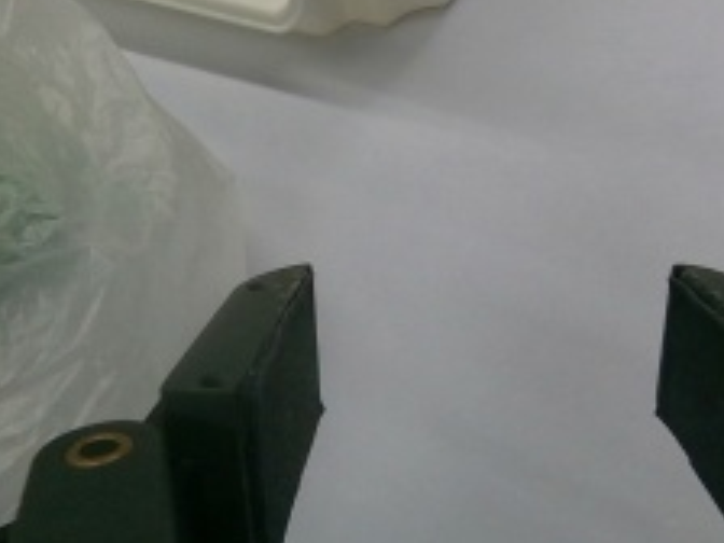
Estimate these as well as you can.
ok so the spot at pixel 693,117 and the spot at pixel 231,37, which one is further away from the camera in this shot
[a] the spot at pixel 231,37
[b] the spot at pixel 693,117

[a] the spot at pixel 231,37

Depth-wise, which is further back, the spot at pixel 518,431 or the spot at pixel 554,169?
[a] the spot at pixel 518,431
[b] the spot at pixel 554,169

[b] the spot at pixel 554,169

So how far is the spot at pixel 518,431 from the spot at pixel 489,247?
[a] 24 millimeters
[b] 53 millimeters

[b] 53 millimeters

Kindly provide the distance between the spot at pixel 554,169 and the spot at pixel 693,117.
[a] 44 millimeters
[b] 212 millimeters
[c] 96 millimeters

[a] 44 millimeters

